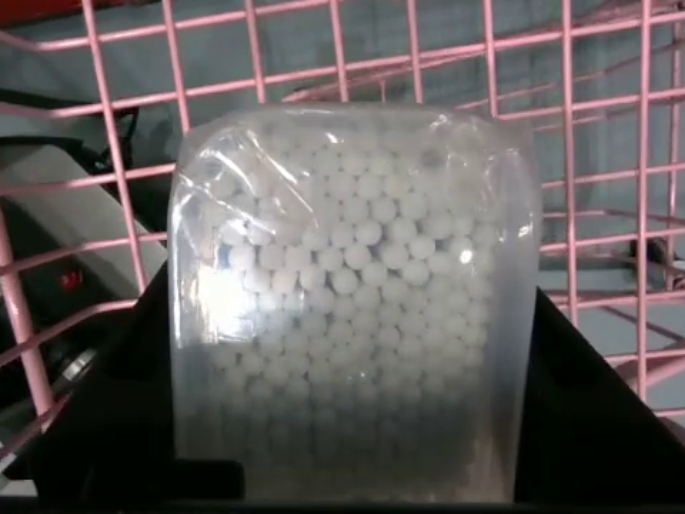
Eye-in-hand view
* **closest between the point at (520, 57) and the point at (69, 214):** the point at (69, 214)
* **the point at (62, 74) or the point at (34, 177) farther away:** the point at (62, 74)
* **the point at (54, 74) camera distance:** 747 mm
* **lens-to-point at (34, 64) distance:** 744 mm
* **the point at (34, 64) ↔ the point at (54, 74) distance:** 39 mm
